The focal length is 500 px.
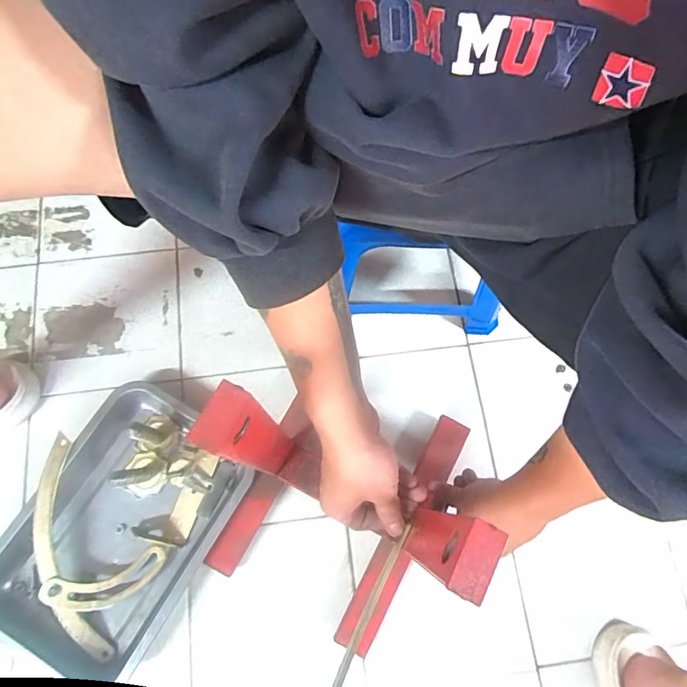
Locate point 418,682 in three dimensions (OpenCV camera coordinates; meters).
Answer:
(0.091, 0.410, 0.600)

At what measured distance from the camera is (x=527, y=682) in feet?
1.97

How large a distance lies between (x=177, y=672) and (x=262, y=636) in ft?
0.34

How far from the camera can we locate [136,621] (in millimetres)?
603

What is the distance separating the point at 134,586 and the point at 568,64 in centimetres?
66.3

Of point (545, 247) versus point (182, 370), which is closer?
point (545, 247)

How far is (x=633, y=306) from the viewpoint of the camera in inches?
9.75

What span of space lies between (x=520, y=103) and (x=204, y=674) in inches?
26.57

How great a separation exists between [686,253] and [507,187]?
99mm

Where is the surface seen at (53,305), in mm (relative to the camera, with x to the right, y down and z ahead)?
(-423, -56, 724)

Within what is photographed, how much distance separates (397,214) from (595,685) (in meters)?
0.62

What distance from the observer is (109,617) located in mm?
604

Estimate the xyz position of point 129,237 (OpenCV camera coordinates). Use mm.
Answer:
(-322, -160, 750)

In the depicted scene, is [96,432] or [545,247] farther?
[96,432]

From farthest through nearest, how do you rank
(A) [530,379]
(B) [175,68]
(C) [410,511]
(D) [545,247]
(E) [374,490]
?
1. (A) [530,379]
2. (C) [410,511]
3. (E) [374,490]
4. (D) [545,247]
5. (B) [175,68]

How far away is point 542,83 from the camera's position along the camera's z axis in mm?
215

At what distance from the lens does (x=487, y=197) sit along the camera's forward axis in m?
0.30

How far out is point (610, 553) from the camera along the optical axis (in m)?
0.70

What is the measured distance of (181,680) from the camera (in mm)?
588

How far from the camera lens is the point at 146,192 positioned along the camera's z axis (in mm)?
271

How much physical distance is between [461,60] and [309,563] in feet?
1.95

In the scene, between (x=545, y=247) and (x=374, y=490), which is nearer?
(x=545, y=247)

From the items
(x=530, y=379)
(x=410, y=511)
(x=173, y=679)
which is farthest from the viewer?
(x=530, y=379)
